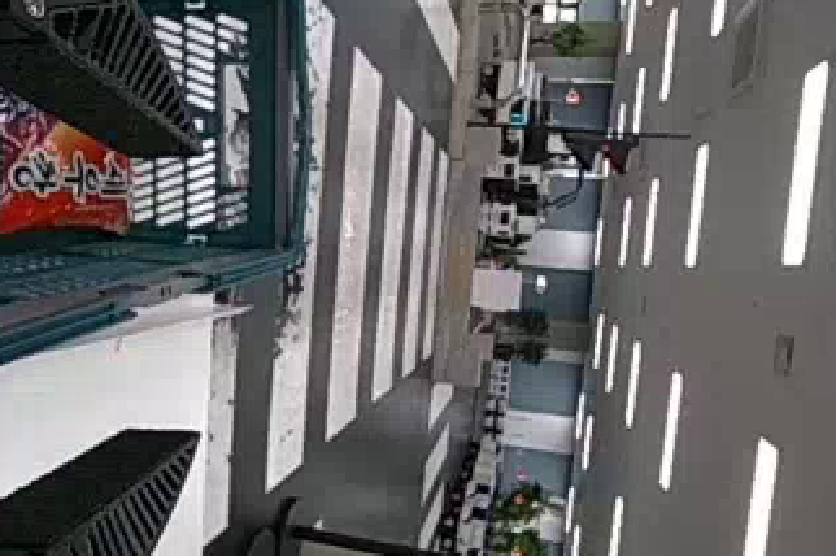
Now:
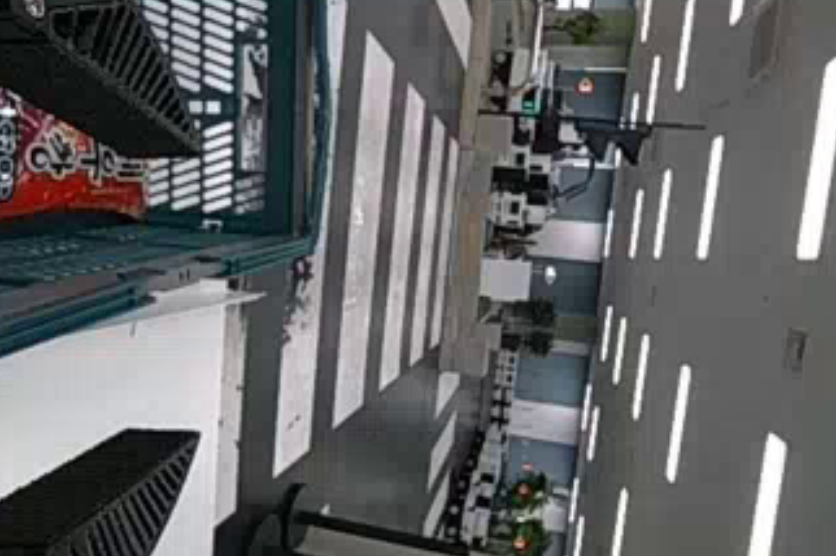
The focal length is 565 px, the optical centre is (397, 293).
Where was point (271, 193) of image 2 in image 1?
[254, 207]
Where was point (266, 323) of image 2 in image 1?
[256, 336]
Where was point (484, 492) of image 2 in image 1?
[479, 503]
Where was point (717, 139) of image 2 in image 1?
[702, 148]
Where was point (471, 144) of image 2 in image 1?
[460, 155]
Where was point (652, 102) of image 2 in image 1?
[638, 113]
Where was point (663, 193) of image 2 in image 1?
[651, 202]
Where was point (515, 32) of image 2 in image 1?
[502, 45]
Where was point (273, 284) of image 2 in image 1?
[264, 297]
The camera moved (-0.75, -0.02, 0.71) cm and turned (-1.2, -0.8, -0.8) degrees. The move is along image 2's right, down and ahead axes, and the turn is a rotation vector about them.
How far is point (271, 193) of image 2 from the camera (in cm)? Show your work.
Match in image 1: (254, 207)
Lens distortion: small
With the camera's turn undone = (254, 207) rotated by (1.2, 0.8, 0.8) degrees = (263, 193)
Parallax in x = 263 - 271 = -8 px, too small to triangulate
Depth by eye: about 39.9 cm
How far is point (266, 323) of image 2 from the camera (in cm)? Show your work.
Match in image 1: (256, 336)
Lens distortion: small
With the camera's turn undone = (256, 336) rotated by (1.2, 0.8, 0.8) degrees = (264, 322)
Parallax in x = 264 - 266 = -2 px, too small to triangulate
Depth by eye: about 231.2 cm
